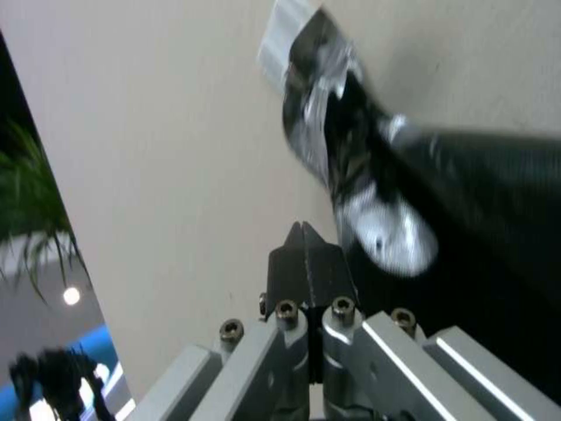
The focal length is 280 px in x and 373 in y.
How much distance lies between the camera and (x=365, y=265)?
13.5 centimetres

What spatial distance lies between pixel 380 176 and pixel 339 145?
2.2 cm

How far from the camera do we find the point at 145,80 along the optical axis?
0.334m

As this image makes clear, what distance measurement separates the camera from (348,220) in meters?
0.139

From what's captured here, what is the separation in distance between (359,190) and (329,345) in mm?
66

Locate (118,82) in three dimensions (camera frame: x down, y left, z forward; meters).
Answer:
(-0.133, 0.220, 0.383)

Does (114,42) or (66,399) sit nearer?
(114,42)

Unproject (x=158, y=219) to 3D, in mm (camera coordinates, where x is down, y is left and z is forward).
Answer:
(6, 154, 357)

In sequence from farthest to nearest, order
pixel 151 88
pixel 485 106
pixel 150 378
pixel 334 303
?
pixel 150 378 → pixel 151 88 → pixel 485 106 → pixel 334 303

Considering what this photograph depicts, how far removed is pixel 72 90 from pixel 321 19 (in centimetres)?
53.2

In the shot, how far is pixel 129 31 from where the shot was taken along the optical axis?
34.1 cm

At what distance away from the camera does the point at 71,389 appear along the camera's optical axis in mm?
888

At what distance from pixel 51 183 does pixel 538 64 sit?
1.356 m

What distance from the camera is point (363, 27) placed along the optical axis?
6.39 inches

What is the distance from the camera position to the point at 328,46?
15.4 centimetres

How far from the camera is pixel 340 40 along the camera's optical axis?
15.5 centimetres

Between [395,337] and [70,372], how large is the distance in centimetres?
114.8

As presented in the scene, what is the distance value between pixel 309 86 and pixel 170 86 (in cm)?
20.3

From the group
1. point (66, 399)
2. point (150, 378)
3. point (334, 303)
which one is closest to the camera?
point (334, 303)

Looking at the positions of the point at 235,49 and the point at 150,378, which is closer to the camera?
the point at 235,49

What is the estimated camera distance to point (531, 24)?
11.8cm

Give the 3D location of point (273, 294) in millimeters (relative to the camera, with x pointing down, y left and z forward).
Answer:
(22, 2, 104)
